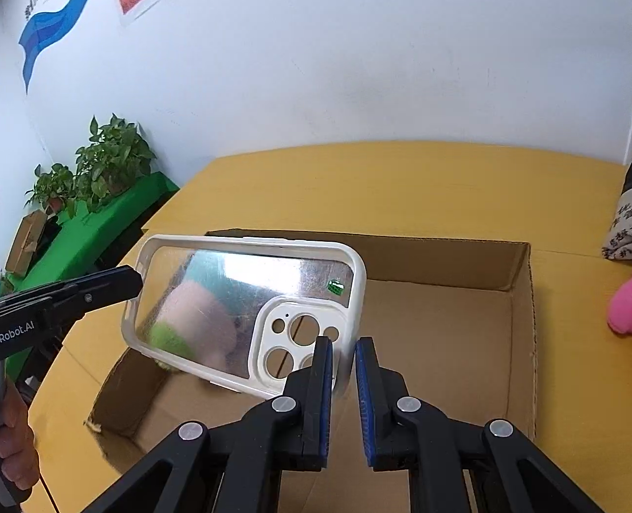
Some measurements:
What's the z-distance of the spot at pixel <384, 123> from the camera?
About 70.7 centimeters.
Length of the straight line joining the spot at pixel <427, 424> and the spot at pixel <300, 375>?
About 4.5 centimeters.
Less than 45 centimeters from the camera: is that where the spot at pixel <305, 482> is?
Yes.
